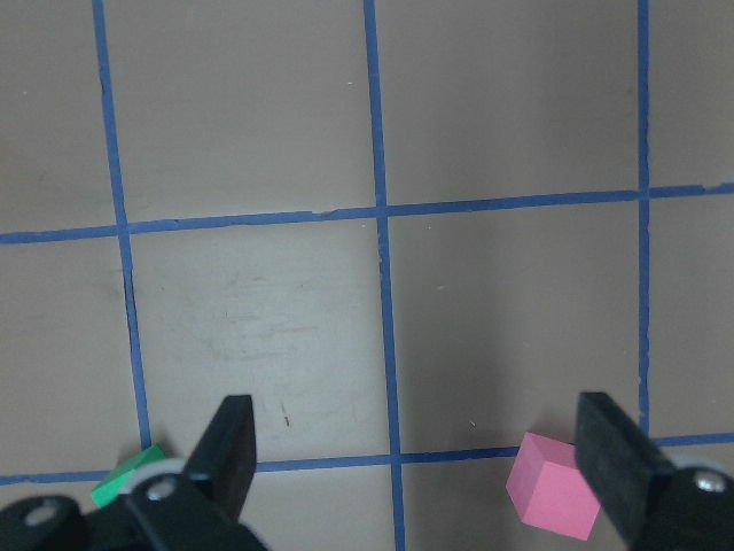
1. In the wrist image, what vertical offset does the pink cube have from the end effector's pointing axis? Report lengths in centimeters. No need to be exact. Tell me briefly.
Roughly 21 centimetres down.
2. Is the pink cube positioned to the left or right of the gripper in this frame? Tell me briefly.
Right, no doubt.
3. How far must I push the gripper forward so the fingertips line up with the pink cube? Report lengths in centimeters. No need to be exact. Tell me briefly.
Roughly 26 centimetres.
